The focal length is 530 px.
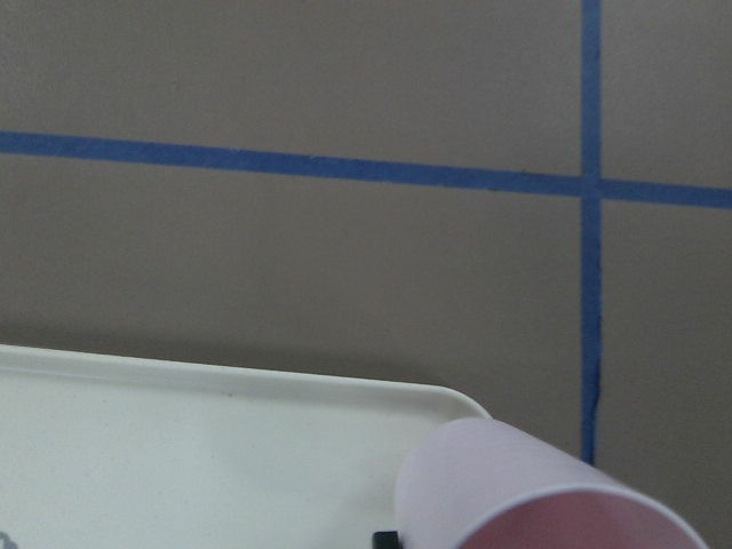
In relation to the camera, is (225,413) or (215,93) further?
(215,93)

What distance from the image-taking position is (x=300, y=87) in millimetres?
246

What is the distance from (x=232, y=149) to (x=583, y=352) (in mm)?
183

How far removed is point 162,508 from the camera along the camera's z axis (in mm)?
212

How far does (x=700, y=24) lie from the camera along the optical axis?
270 mm

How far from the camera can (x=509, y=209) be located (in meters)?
0.246

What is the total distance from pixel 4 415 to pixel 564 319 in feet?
0.785

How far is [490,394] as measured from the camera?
233 millimetres

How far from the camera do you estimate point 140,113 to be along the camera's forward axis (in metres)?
0.237

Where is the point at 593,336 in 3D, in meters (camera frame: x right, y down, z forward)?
(0.103, 0.027, 0.241)

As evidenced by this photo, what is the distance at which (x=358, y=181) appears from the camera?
24.2 cm

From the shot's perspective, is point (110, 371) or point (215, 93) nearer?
point (110, 371)

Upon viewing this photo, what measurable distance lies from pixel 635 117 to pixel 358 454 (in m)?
0.206

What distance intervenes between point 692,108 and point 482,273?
13.8cm

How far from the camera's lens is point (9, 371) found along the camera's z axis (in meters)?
0.213

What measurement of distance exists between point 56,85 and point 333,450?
20.1 centimetres

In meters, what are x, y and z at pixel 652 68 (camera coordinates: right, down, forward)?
(0.142, -0.104, 0.264)

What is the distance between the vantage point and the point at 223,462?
0.711 feet

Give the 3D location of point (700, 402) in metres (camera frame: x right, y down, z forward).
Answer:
(0.152, 0.057, 0.242)

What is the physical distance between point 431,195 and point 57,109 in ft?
0.560
